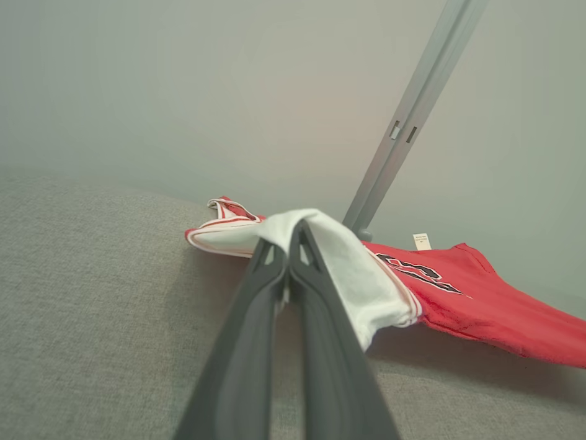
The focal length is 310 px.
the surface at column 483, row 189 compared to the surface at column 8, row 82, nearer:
The surface at column 8, row 82
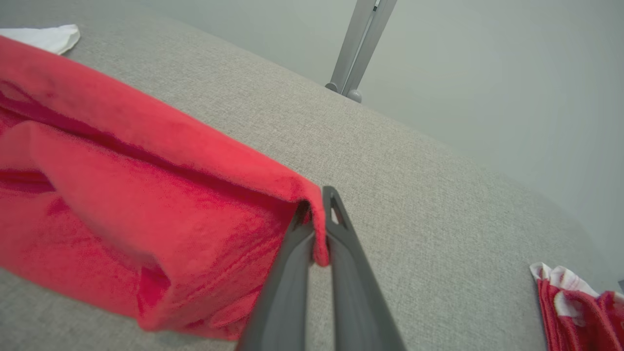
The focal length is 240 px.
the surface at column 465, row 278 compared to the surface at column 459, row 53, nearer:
The surface at column 465, row 278
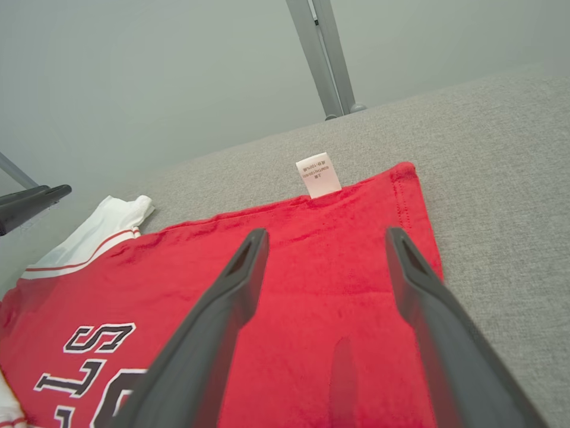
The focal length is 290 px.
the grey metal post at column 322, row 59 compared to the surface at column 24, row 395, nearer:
The surface at column 24, row 395
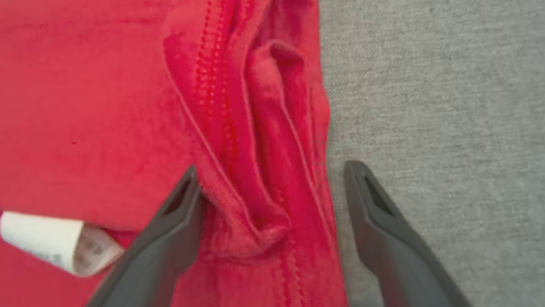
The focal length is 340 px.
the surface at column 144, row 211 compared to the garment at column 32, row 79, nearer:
The surface at column 144, row 211
